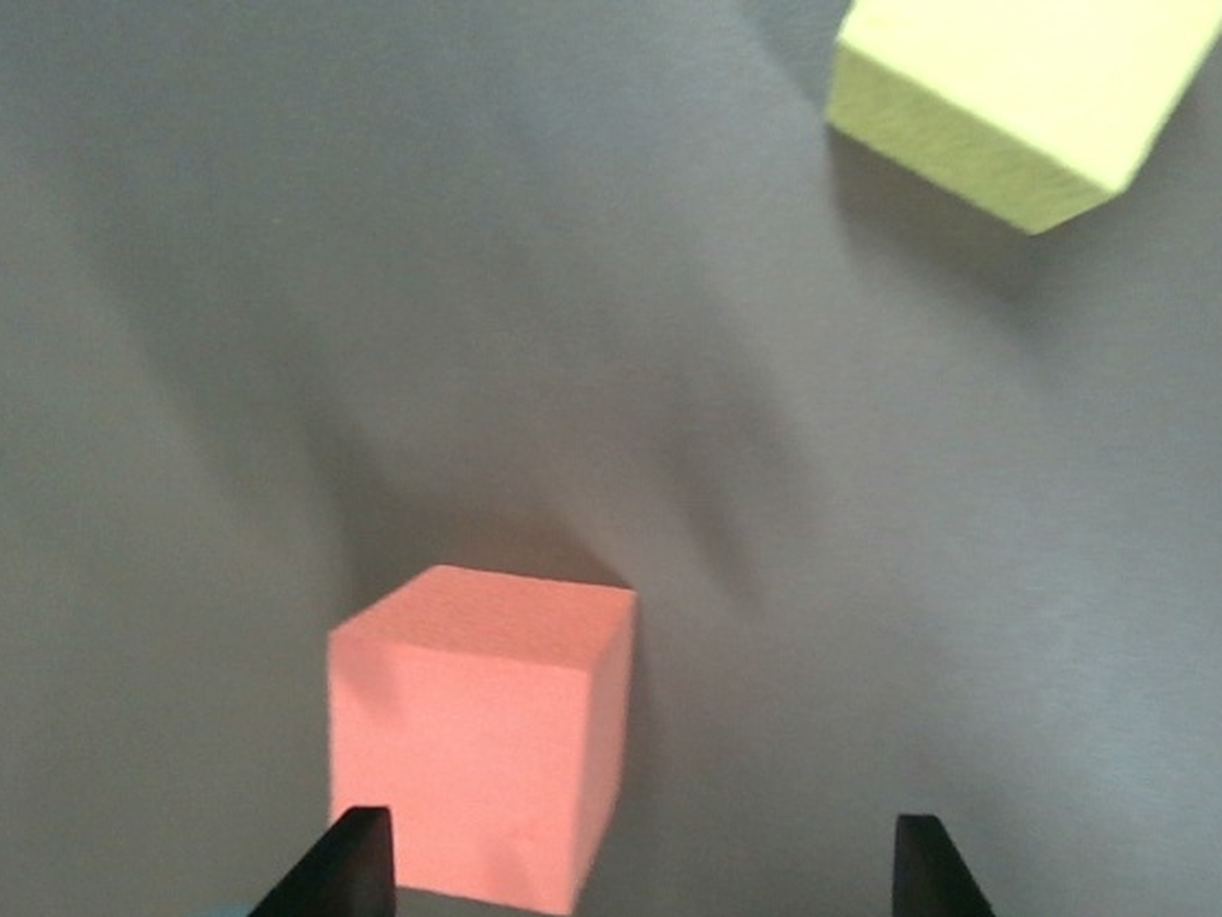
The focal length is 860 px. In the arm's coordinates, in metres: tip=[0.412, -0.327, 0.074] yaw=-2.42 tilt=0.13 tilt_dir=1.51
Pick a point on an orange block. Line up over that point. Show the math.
Orange block: at (486, 735)
Going straight down, the gripper lands at: (690, 699)
Gap right in the picture: about -0.039 m
Gap up in the picture: about 0.013 m (measured parallel to the ground, though from here the point appears below the landing spot)
Picture right, in the arm's axes = (cos(yaw), sin(yaw)) = (cos(-2.42), sin(-2.42)) = (-0.751, -0.661)
Picture up, in the arm's axes = (-sin(yaw), cos(yaw)) = (0.661, -0.751)
Move = gap right * picture right + gap up * picture up = -0.039 * (-0.751, -0.661) + 0.013 * (0.661, -0.751) = (0.038, 0.016) m
Target = tip + move = (0.412, -0.327) + (0.038, 0.016) = (0.450, -0.311) m
Length of the move = sqrt(0.038^2 + 0.016^2) = 0.041 m
Already lined up (within 0.02 m)? 0.041 >= 0.02, so no
